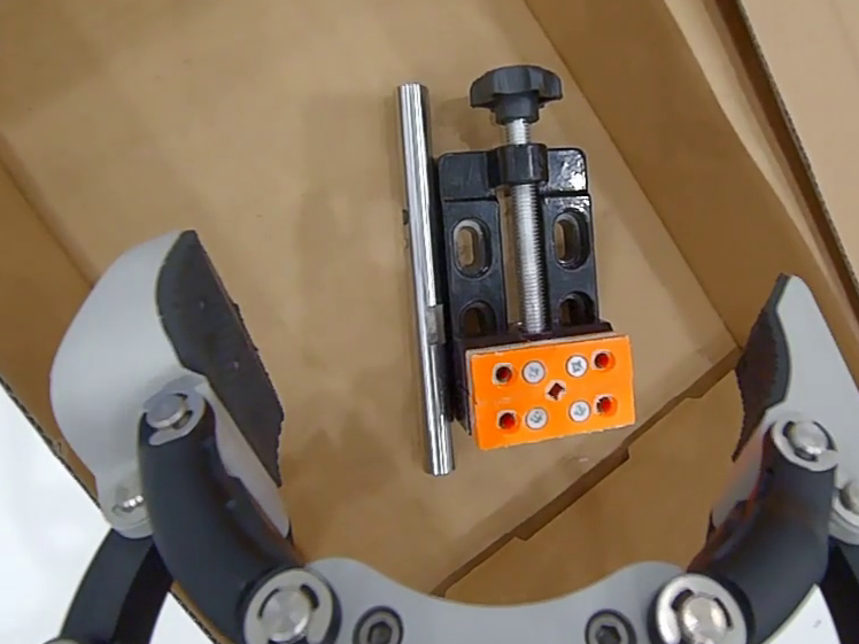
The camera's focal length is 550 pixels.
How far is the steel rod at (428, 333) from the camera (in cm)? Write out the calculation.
Real size ≈ 15.0 cm
Endpoints: (409, 84), (440, 475)
Apparent size = √((440 - 409)² + (475 - 84)²) = 392 px
Depth = focal length × real size / apparent size = 550 × 15.0 / 392 = 21.0 cm
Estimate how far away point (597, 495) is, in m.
0.229
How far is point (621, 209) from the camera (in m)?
0.240
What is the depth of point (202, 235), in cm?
20.5
